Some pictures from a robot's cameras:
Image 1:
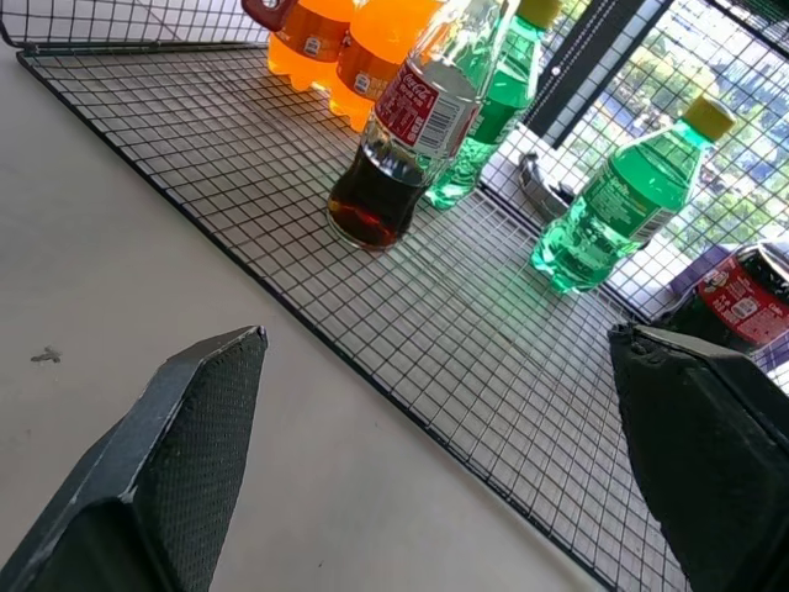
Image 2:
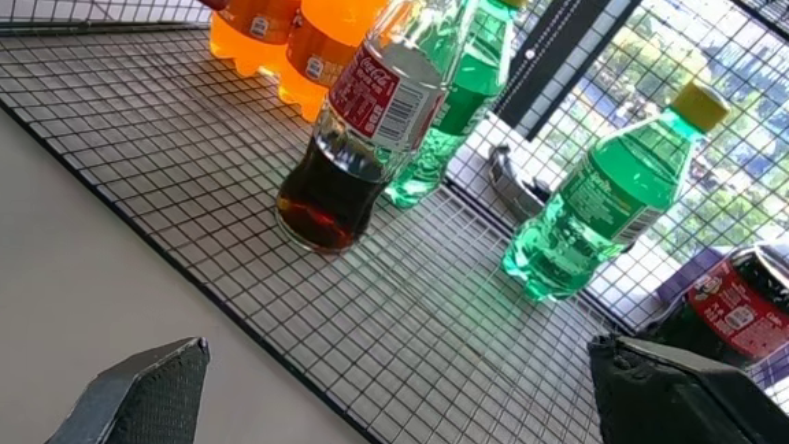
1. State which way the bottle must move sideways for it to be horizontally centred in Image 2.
Left.
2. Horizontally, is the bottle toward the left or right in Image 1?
Right.
